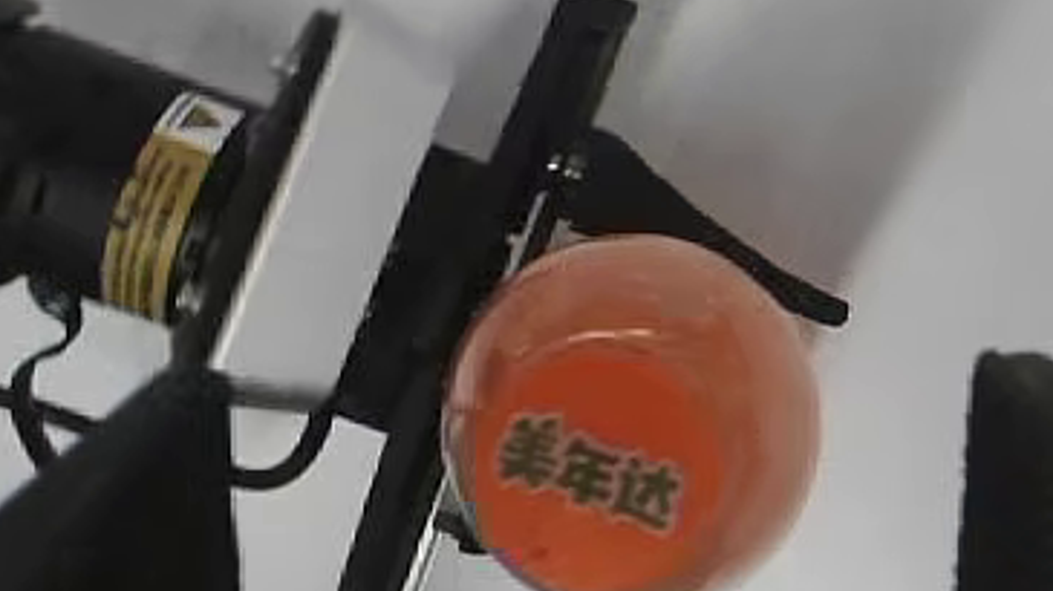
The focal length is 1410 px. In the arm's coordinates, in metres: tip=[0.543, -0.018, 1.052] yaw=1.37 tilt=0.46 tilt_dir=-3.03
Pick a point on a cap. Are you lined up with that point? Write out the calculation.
Cap: at (607, 468)
Where the gripper would land: (658, 392)
Offset right in the picture ≈ -0.005 m
Offset up in the picture ≈ -0.008 m
Picture right, in the arm's axes = (cos(yaw), sin(yaw)) = (cos(1.37), sin(1.37)) = (0.199, 0.980)
Picture up, in the arm's axes = (-sin(yaw), cos(yaw)) = (-0.980, 0.199)
Move = offset right * picture right + offset up * picture up = -0.005 * (0.199, 0.980) + (-0.008) * (-0.980, 0.199) = (0.007, -0.006) m
Target = tip + move = (0.543, -0.018) + (0.007, -0.006) = (0.550, -0.024) m
Distance to move = sqrt(0.007^2 + (-0.006)^2) = 0.009 m
Lined up (within 0.02 m)? 0.009 < 0.02, so yes
